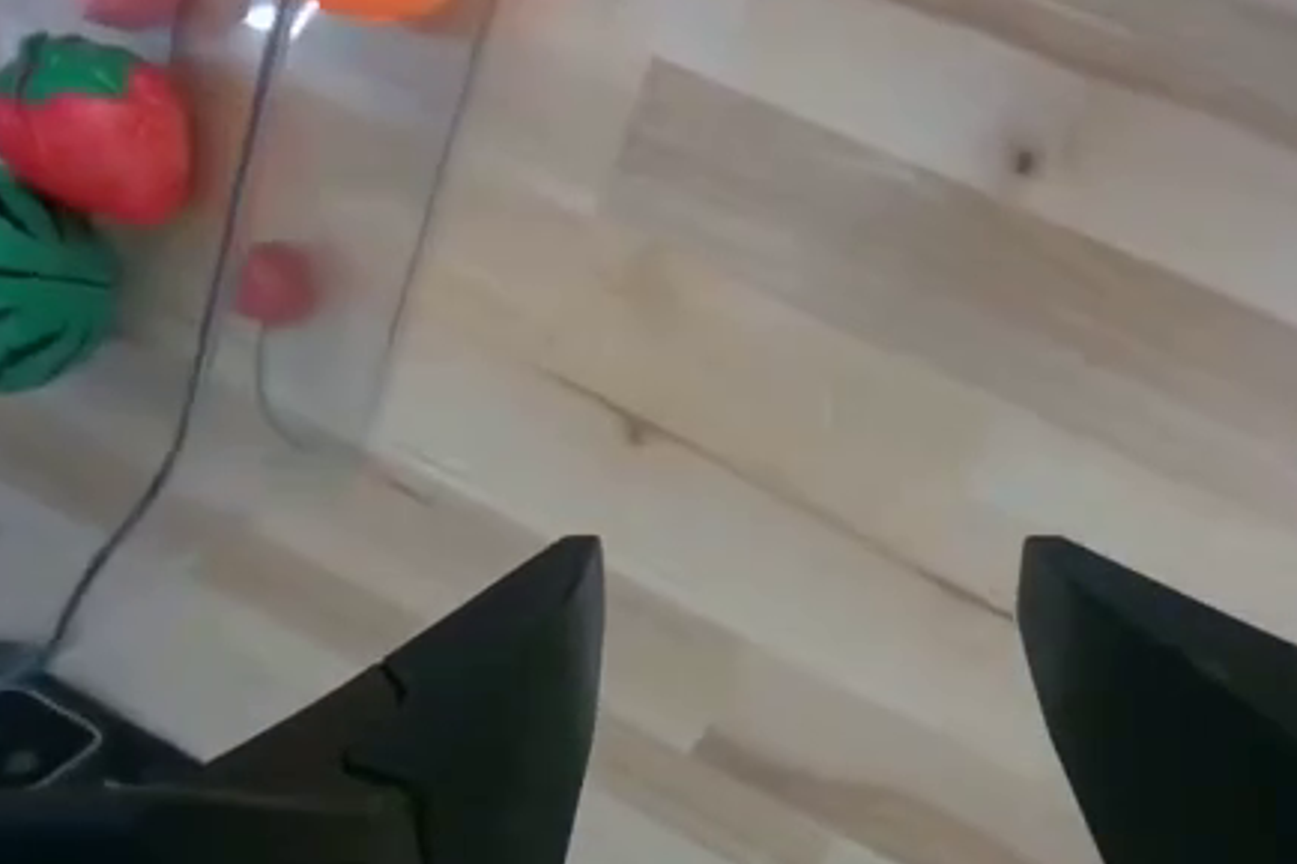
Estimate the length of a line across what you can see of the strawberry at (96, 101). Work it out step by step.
Physical span ≈ 4.2 cm
Edges: (69, 204), (112, 45)
Span in the image = √((112 - 69)² + (204 - 45)²) = 165 px
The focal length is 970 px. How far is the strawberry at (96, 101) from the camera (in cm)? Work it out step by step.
Distance = focal length · physical span / span in the image = 970 · 4.2 / 165 = 24.7 cm
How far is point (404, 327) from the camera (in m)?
0.275
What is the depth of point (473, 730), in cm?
6.4
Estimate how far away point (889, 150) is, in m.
0.231
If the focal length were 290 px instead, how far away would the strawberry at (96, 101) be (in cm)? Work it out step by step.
Distance = focal length · physical span / span in the image = 290 · 4.2 / 165 = 7.4 cm
